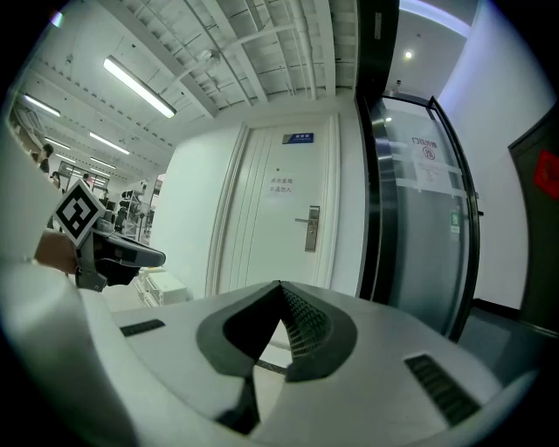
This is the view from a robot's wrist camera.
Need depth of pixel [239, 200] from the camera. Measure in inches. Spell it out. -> Forty-seven inches.
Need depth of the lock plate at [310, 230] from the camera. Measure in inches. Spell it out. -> Thirty-eight inches.
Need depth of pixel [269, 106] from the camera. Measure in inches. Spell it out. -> Fifty-four inches.
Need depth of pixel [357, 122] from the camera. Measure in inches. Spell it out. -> Forty inches.
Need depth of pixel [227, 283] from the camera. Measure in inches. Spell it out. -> Forty-one inches.
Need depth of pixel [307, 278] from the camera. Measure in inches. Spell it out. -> Thirty-five inches.
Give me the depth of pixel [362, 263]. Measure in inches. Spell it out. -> Thirty-one inches.
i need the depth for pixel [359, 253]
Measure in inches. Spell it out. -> Thirty-two inches.
